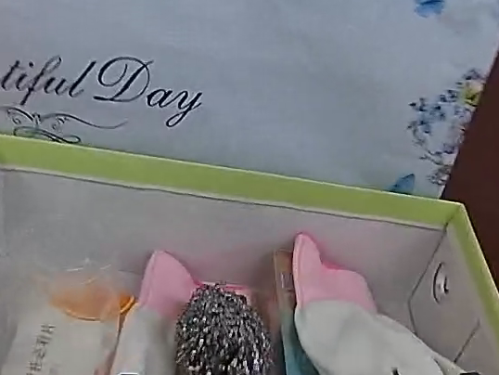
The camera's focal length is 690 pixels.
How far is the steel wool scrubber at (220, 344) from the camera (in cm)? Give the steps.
Physical size: about 4.3 cm
Opposite edges: (176, 344), (270, 344)
Size in pixels = 270 - 176 = 94 px
Distance = focal length * physical size / size in pixels = 690 * 4.3 / 94 = 31.6 cm
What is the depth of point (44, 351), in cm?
32.9
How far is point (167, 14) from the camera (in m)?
0.322
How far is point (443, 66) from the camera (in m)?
0.363
